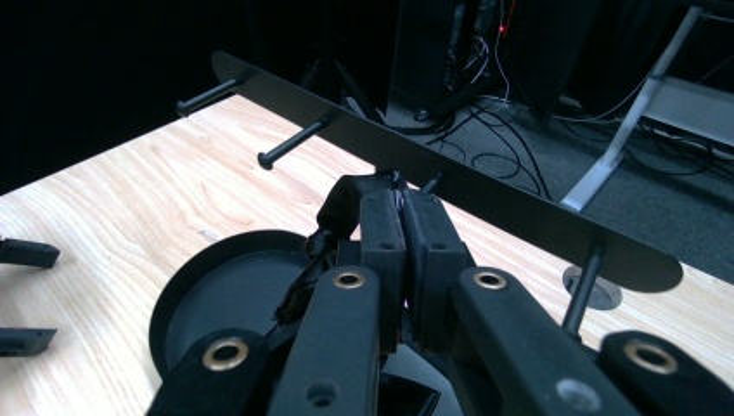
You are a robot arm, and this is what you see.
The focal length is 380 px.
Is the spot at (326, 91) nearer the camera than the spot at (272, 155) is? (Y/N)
N
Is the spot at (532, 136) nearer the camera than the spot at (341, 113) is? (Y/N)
N
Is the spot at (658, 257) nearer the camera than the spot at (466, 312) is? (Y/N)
N
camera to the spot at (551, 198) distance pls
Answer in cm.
134.3 cm
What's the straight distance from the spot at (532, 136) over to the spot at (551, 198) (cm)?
40.0 cm
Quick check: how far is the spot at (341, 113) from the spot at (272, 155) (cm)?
3.9 cm
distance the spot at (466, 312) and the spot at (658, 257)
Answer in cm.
10.1 cm
